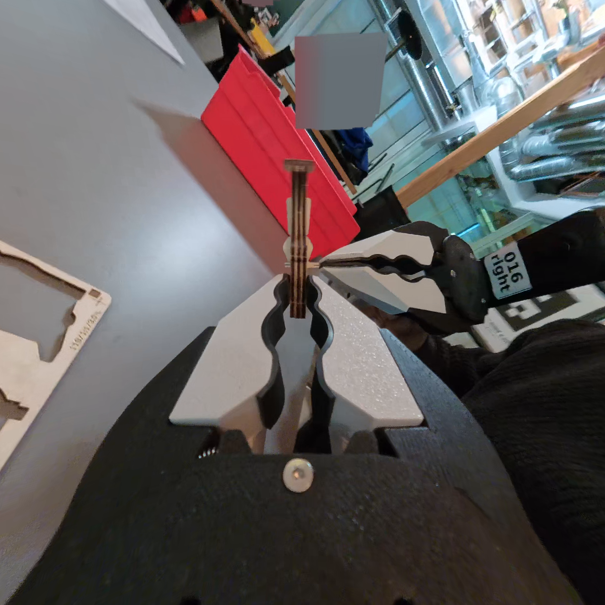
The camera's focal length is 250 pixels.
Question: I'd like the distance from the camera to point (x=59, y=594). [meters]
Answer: About 0.038 m.

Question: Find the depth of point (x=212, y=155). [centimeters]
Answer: About 34.3 cm.

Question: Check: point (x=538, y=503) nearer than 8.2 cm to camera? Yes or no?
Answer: No.

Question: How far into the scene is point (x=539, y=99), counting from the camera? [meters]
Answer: About 2.116 m.

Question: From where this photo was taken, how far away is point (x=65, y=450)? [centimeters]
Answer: About 9.6 cm.

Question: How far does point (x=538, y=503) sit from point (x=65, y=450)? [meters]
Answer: About 0.253 m.

